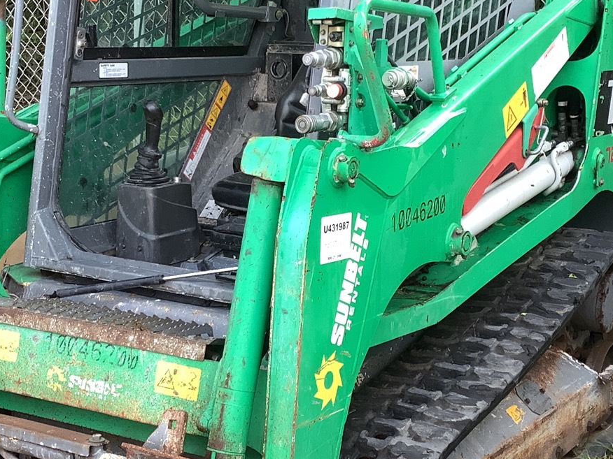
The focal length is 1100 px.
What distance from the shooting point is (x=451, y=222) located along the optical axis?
3.36m

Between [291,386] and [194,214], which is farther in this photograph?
[194,214]

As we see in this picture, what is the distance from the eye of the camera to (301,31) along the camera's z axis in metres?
4.41

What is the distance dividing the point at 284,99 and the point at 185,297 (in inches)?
33.2

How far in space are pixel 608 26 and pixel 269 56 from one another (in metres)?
1.32

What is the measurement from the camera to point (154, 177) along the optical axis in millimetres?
3890

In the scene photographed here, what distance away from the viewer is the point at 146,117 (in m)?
4.00

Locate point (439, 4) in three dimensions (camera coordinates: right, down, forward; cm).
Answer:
(46, -77, 378)

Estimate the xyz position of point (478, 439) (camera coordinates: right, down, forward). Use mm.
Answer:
(553, 678, 3575)

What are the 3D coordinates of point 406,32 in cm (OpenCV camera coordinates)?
(32, -63, 353)

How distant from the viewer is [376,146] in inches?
115

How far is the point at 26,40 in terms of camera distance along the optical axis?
756 cm

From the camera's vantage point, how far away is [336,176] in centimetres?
278

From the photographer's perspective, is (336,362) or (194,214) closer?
(336,362)

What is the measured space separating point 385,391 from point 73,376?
3.11 feet

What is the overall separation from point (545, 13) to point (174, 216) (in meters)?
1.52

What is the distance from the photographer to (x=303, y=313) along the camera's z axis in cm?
274

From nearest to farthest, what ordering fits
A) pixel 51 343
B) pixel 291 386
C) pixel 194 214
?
pixel 291 386 → pixel 51 343 → pixel 194 214

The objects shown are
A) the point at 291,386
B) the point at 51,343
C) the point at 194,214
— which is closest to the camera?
the point at 291,386

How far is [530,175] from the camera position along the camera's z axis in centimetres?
385

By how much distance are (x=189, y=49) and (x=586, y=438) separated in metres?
2.22

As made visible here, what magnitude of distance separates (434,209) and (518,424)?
94 centimetres

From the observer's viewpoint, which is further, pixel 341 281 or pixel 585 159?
pixel 585 159
